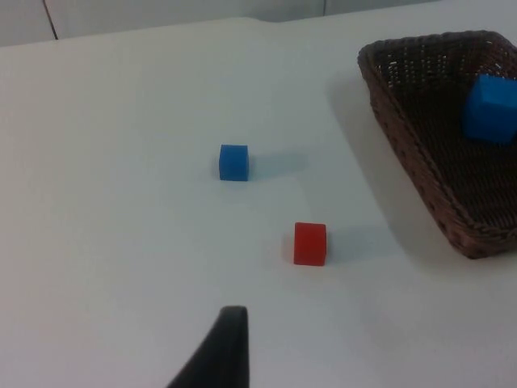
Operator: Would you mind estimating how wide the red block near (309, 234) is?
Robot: About 1.1 inches.
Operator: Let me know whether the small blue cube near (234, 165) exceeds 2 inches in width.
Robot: no
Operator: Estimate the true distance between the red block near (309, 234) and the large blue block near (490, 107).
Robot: They're about 9.9 inches apart.
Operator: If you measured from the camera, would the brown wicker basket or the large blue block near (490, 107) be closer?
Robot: The large blue block sits closer.
